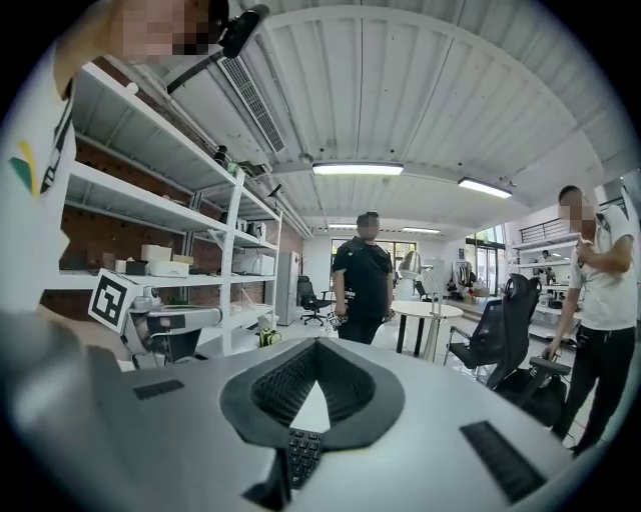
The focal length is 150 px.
Need depth of point (226, 340) from the camera.
around 1.12 m

Need depth of point (329, 187) from the camera.
around 3.02 m

Need depth of point (340, 128) from the camera.
around 1.55 m

Need depth of point (190, 240) from the camera.
around 1.29 m

Need depth of point (443, 353) from the camera.
around 1.68 m

Need depth of point (292, 310) from the camera.
around 3.22 m

Tell me if point (249, 131) is nearer to the camera than 3 m. Return a boolean.
true

how far apart point (249, 131) and point (340, 128)
around 1.10 m

